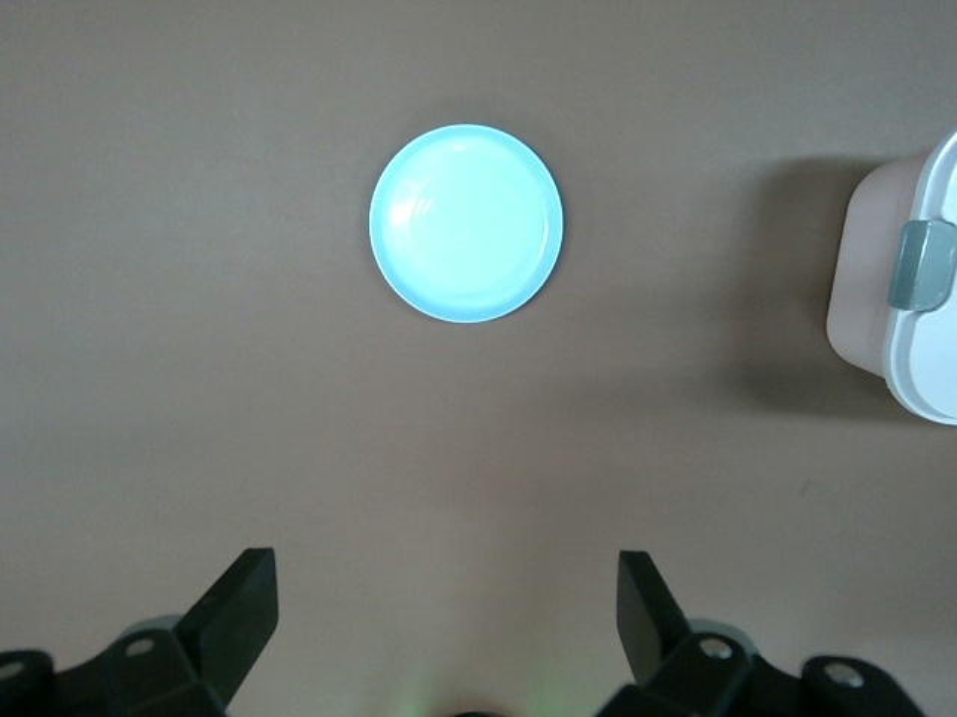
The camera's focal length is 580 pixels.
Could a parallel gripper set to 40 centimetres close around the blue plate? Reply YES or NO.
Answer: YES
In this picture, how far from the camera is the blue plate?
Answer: 56.3 centimetres
